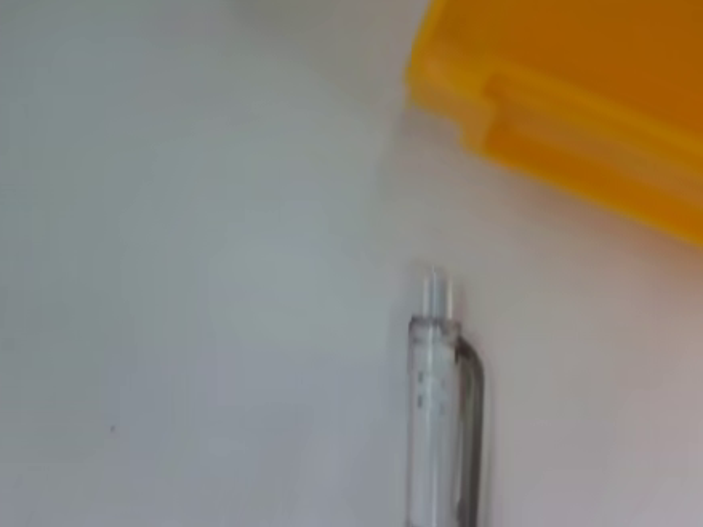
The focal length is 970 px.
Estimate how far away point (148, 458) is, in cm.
21.5
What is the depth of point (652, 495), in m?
0.207
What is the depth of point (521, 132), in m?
0.192
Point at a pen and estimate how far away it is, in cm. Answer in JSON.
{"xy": [447, 369], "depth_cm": 21.5}
